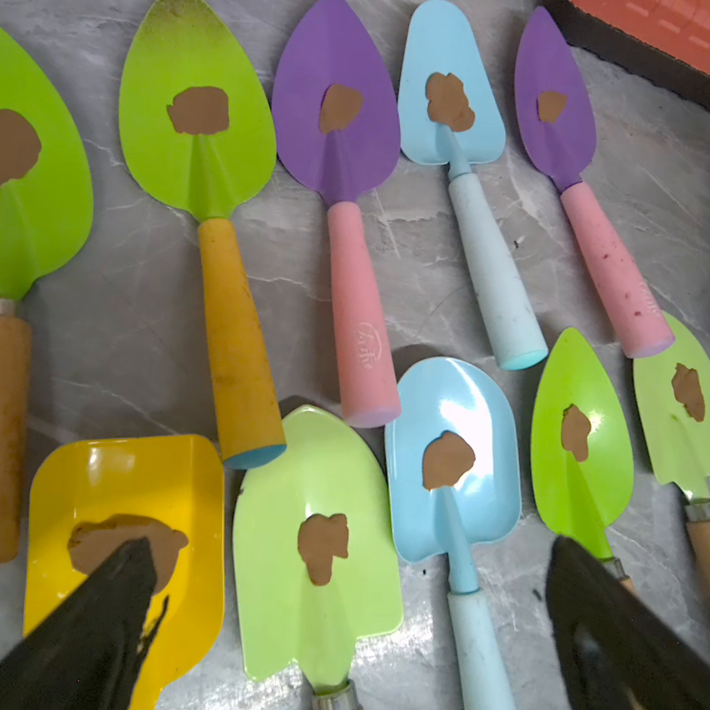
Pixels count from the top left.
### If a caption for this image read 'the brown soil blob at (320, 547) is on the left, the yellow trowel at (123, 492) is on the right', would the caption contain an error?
yes

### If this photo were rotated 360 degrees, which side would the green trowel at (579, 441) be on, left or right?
right

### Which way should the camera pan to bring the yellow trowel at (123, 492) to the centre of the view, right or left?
left

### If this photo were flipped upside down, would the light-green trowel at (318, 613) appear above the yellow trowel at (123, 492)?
yes

